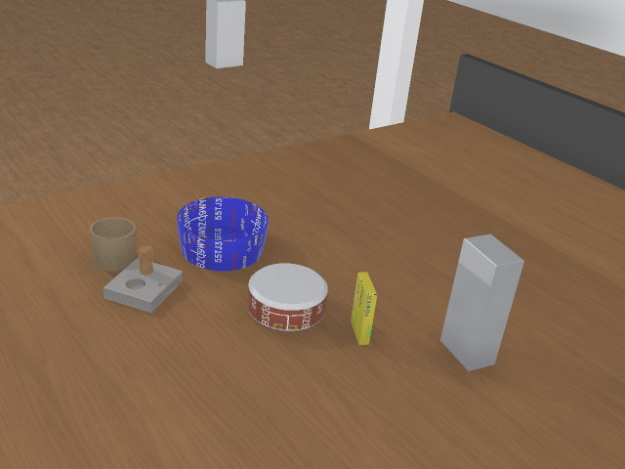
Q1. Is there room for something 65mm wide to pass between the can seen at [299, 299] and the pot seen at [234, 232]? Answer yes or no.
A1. no

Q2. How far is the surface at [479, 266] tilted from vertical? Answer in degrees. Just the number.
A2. 0

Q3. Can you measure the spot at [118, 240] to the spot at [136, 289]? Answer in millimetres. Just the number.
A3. 67

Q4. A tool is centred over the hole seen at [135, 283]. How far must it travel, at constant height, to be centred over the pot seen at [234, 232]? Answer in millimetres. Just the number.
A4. 136

